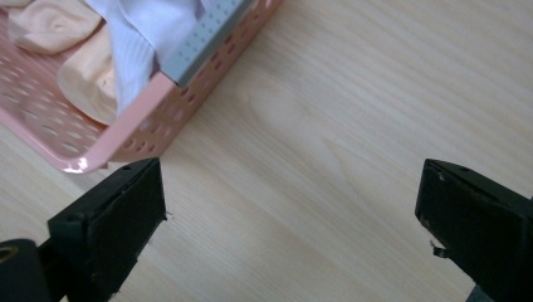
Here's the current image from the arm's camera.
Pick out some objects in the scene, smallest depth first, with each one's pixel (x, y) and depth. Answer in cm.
- pink plastic basket: [32, 105], 15.8 cm
- white sock: [133, 58], 15.8 cm
- white sock: [164, 24], 17.7 cm
- beige sock: [86, 79], 20.9 cm
- beige sock: [44, 27], 21.8 cm

